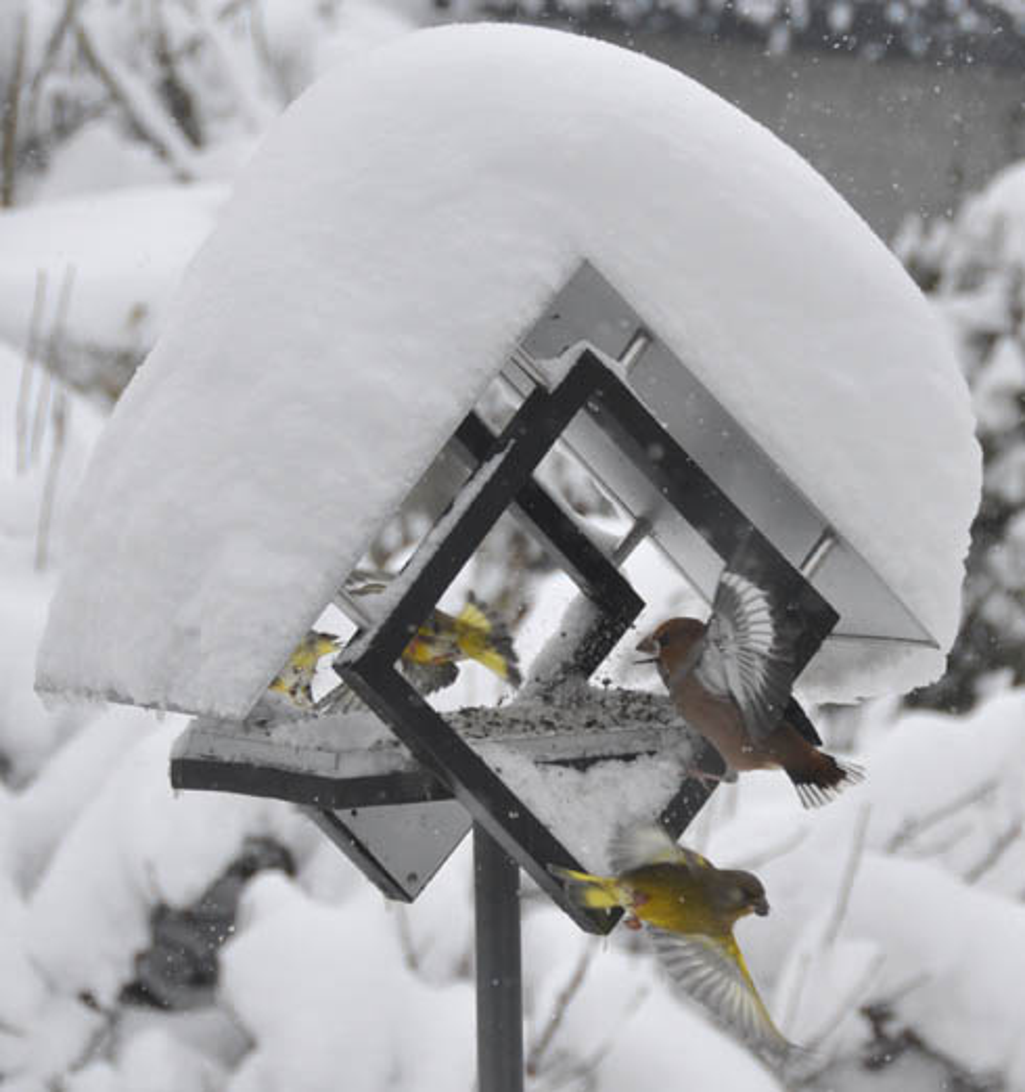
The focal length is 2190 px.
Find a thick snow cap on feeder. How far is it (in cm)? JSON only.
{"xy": [440, 310], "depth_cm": 136.5}
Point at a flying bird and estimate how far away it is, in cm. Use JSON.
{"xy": [689, 925], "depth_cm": 146.1}
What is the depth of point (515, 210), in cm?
138.5
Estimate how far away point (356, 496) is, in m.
1.331
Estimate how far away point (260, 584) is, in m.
1.324
